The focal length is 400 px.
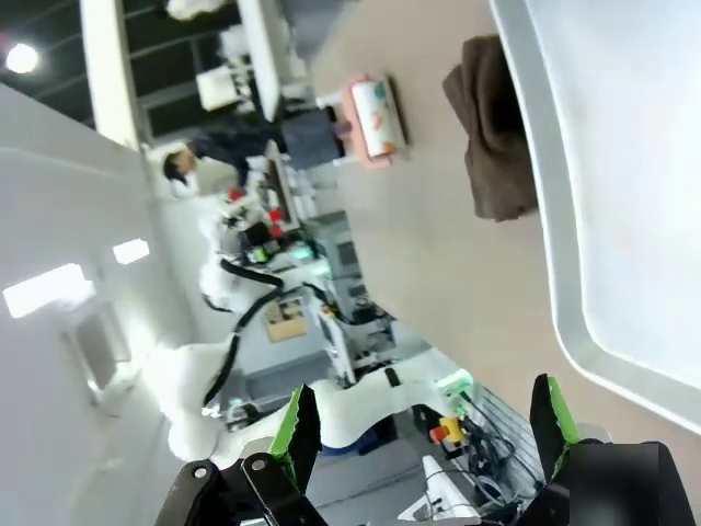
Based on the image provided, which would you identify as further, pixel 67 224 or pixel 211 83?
pixel 211 83

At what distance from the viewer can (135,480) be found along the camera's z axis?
2.453 meters

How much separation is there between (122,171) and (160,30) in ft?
8.170

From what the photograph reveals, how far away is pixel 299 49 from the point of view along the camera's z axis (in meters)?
3.744

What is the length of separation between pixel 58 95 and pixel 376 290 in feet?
19.664

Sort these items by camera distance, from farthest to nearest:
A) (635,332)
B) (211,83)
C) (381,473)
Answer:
1. (211,83)
2. (381,473)
3. (635,332)

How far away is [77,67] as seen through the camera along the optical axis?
14.160ft

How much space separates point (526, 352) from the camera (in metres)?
0.410

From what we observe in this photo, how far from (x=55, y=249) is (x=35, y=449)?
1.513m

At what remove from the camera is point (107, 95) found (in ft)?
15.814

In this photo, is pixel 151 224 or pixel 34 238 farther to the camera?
pixel 151 224

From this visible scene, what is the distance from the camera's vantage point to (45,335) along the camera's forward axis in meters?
2.008

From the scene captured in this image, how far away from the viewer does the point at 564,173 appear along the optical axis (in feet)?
0.897

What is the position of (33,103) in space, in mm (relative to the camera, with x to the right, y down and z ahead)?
(-2478, -1365, 2262)

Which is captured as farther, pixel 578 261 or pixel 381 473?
pixel 381 473

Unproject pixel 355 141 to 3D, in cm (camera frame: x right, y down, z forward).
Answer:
(1.5, -19.0, 54.8)

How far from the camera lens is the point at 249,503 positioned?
0.098 meters

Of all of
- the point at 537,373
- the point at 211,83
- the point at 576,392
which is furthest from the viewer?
the point at 211,83

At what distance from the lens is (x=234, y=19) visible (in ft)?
16.574

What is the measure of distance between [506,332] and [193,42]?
250.44 inches

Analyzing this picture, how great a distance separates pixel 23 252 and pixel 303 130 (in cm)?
243.8

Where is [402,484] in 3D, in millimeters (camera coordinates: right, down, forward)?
(525, 1911, 3287)

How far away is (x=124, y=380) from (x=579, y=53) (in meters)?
3.581
